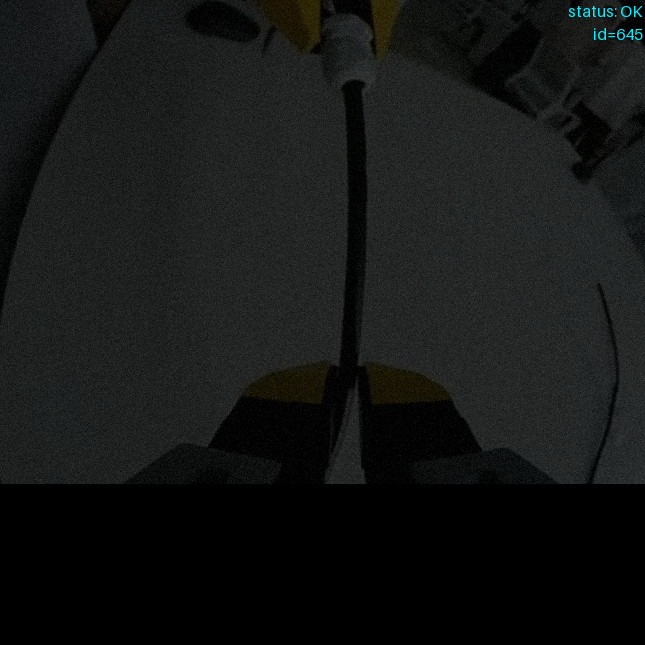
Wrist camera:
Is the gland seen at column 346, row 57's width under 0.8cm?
No
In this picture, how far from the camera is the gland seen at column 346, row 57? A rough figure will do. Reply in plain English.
The distance from the camera to the gland seen at column 346, row 57 comes out to 12cm.
